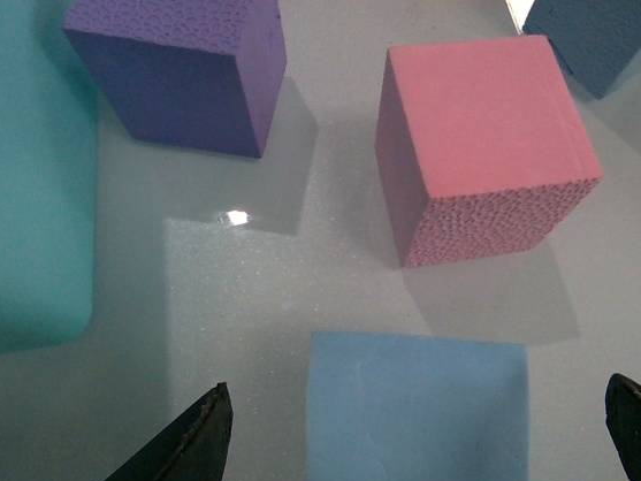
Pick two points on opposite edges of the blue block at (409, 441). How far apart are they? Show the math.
Real size ≈ 5.4 cm
Edges: (306, 441), (528, 441)
Size in pixels = 528 − 306 = 222 px
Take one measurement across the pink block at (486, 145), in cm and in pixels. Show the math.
Real size ≈ 8.2 cm
Edges: (472, 41), (501, 254)
Size in pixels = √((501 − 472)² + (254 − 41)²) = 215 px
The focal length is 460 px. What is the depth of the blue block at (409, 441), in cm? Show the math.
Depth = focal length × real size / size in pixels = 460 × 5.4 / 222 = 11.2 cm
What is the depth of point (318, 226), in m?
0.201
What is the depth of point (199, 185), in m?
0.203
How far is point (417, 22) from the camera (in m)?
0.247
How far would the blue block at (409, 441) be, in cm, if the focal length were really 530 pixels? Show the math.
Depth = focal length × real size / size in pixels = 530 × 5.4 / 222 = 12.9 cm
